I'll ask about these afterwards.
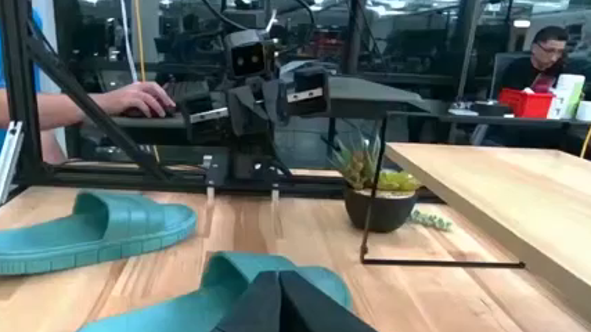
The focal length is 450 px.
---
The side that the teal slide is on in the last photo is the left.
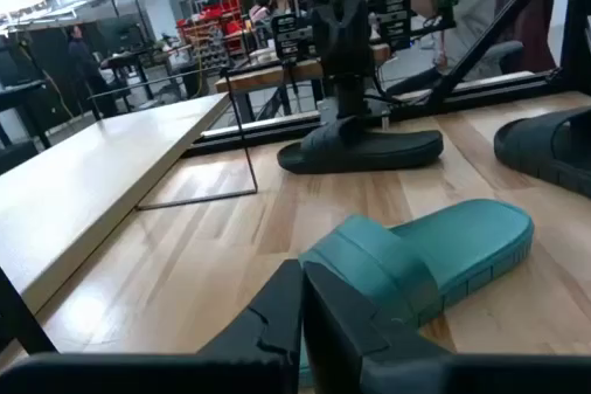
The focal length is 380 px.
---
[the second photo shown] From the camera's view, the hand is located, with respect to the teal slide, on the left.
